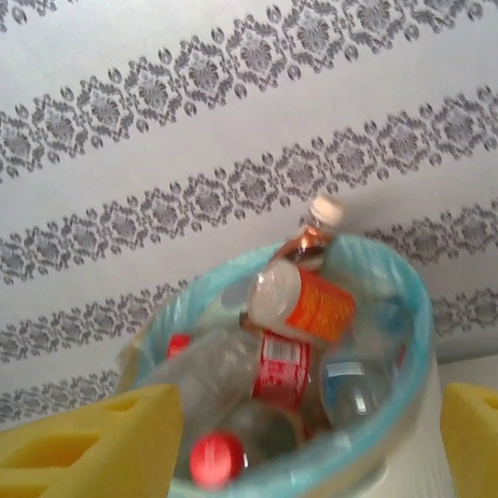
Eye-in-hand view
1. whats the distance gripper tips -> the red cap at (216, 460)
approx. 188 mm
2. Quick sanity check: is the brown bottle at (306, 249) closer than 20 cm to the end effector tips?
no
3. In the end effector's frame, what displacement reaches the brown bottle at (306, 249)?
1 mm to the left, 109 mm down, 294 mm forward
